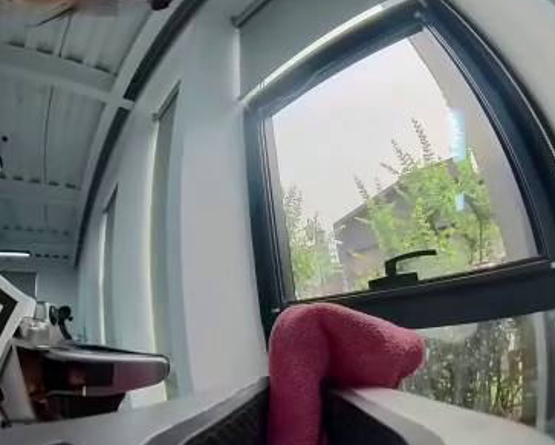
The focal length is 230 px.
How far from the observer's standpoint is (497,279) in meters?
0.313

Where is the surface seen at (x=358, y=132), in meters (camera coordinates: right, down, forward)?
(0.241, -0.283, 0.681)

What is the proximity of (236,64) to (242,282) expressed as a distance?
970mm

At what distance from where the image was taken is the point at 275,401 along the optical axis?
0.080 metres

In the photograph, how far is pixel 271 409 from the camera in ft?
0.263

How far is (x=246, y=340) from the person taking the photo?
558mm

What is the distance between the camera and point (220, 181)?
698mm

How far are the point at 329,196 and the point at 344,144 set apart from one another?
0.171 meters

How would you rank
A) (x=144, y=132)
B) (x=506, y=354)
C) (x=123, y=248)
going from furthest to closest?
(x=144, y=132), (x=123, y=248), (x=506, y=354)

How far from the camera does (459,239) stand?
450mm

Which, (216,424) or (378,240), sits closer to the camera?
(216,424)

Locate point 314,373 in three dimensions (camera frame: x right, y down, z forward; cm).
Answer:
(1.5, 6.3, 8.3)

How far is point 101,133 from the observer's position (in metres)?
1.796

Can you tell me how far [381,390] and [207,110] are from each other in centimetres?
85.8

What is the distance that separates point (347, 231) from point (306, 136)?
0.380 meters

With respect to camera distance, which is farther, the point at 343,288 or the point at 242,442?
the point at 343,288

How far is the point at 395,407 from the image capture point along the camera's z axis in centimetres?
5.4

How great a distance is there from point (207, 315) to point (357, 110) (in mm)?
732

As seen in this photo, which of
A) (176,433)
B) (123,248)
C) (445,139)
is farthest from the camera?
(123,248)

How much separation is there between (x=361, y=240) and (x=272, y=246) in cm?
26.5

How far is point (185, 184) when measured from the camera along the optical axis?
590 millimetres

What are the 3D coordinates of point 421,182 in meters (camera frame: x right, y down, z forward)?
(0.364, -0.115, 0.538)

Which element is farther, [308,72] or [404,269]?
[308,72]
